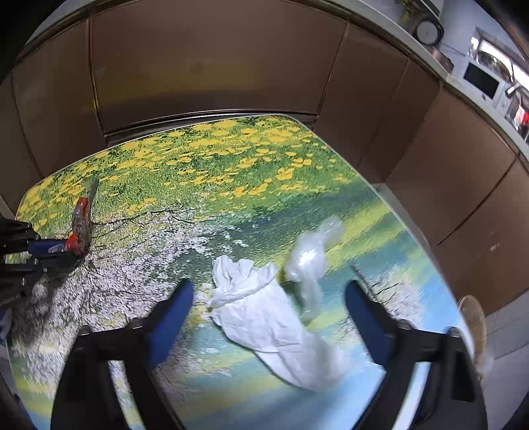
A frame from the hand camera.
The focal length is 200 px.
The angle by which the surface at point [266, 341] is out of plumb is 59 deg.
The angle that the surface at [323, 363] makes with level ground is 1 deg.
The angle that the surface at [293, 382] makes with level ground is 0 deg.
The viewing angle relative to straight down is 40 deg.
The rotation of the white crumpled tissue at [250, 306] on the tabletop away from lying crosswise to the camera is 53 deg.
